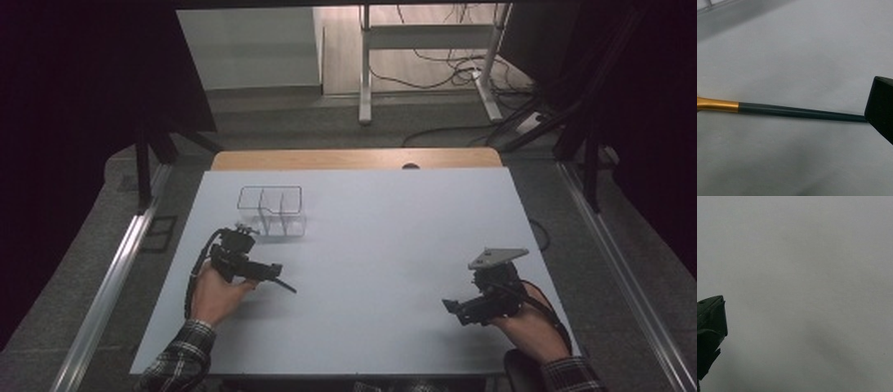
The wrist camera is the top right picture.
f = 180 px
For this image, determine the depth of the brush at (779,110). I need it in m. 0.131 m from the camera.
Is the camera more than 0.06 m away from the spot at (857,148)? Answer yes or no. yes
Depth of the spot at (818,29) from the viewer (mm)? Around 152 mm.
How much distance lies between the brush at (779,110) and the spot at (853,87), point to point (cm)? Roughly 6.4 cm in a straight line.
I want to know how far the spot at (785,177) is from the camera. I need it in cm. Approximately 12.7 cm.
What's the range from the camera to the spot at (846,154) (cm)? About 14.1 cm.
